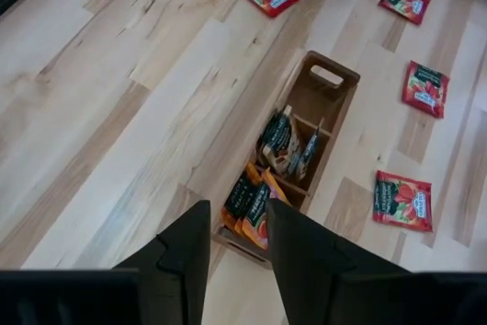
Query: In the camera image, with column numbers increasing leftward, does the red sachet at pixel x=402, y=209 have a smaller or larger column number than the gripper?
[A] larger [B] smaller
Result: B
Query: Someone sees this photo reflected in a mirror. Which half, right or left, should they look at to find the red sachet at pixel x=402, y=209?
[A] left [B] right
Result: A
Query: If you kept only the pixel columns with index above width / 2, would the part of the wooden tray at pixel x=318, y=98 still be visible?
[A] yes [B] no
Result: A
